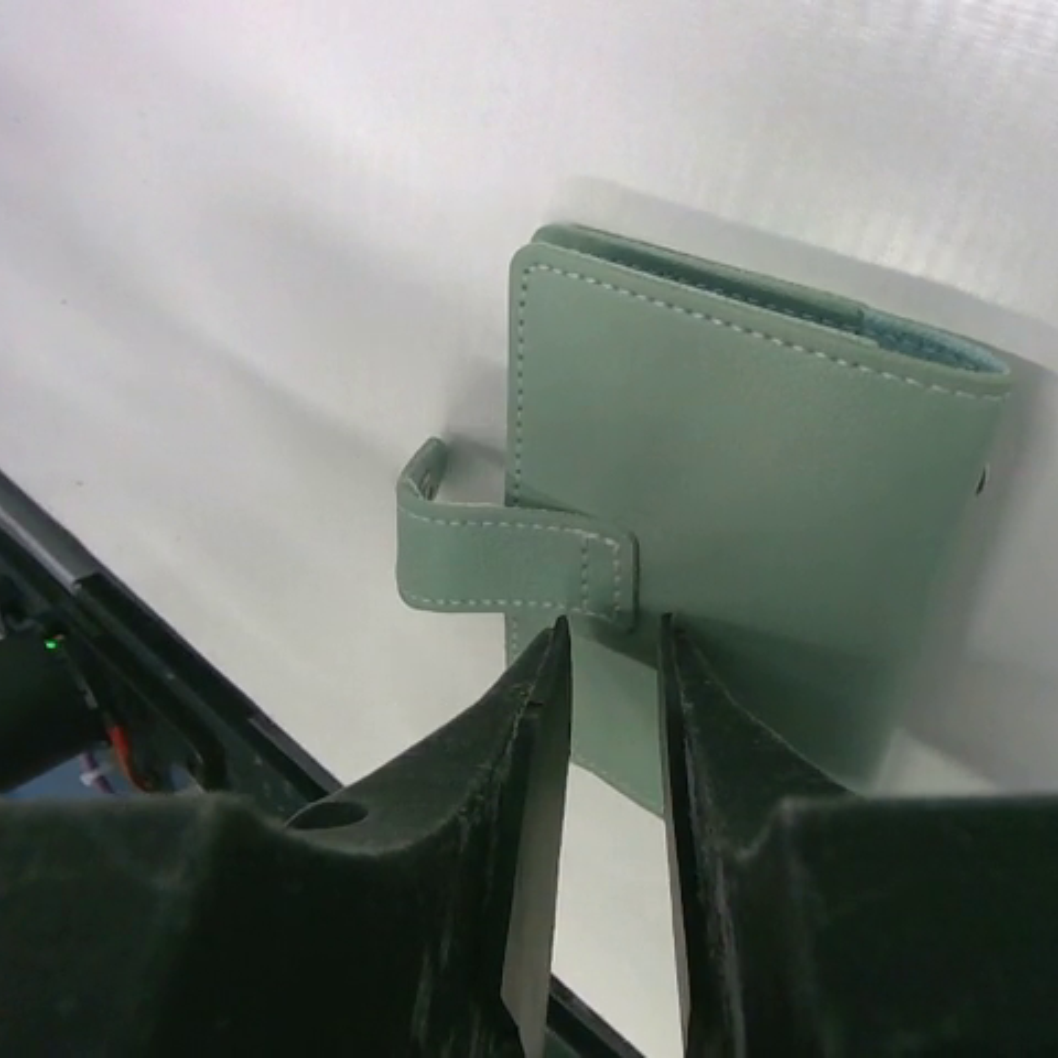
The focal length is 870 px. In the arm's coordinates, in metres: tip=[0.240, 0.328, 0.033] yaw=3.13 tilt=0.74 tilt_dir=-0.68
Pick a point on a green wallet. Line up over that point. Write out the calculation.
Green wallet: at (748, 452)
Spot straight below the gripper: (622, 642)
Error right in the image ≈ 0.022 m
Error up in the image ≈ 0.038 m
Image right, in the arm's axes = (cos(yaw), sin(yaw)) = (cos(3.13), sin(3.13)) = (-1.000, 0.012)
Image up, in the arm's axes = (-sin(yaw), cos(yaw)) = (-0.012, -1.000)
Move = error right × image right + error up × image up = 0.022 × (-1.000, 0.012) + 0.038 × (-0.012, -1.000) = (-0.022, -0.038) m
Goal = tip + move = (0.240, 0.328) + (-0.022, -0.038) = (0.218, 0.290) m
Distance to move = √((-0.022)² + (-0.038)²) = 0.044 m
Lined up before moving (within 0.02 m)? 0.044 ≥ 0.02, so no
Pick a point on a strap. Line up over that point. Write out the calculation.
Strap: at (470, 556)
Spot straight below the gripper: (622, 642)
Error right in the image ≈ -0.024 m
Error up in the image ≈ 0.015 m
Image right, in the arm's axes = (cos(yaw), sin(yaw)) = (cos(3.13), sin(3.13)) = (-1.000, 0.012)
Image up, in the arm's axes = (-sin(yaw), cos(yaw)) = (-0.012, -1.000)
Move = error right × image right + error up × image up = -0.024 × (-1.000, 0.012) + 0.015 × (-0.012, -1.000) = (0.024, -0.015) m
Goal = tip + move = (0.240, 0.328) + (0.024, -0.015) = (0.264, 0.313) m
Distance to move = √(0.024² + (-0.015)²) = 0.028 m
Lined up before moving (within 0.02 m)? 0.028 ≥ 0.02, so no
